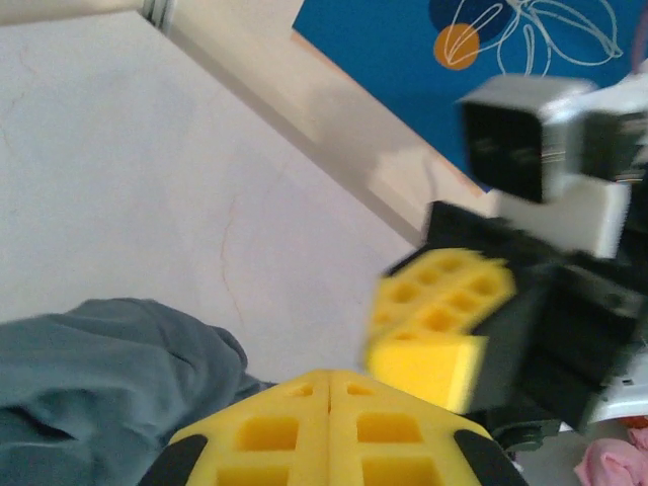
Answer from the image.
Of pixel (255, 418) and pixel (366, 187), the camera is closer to pixel (255, 418).
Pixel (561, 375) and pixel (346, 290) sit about 39.1cm from each other.
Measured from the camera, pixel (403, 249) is 66.0cm away.
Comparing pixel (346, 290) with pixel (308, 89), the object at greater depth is pixel (308, 89).
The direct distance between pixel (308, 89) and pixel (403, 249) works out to 31.6cm.
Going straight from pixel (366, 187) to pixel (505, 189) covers 57.1cm.
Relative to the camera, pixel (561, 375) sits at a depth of 16.0cm.
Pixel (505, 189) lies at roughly 16.6cm from the camera.
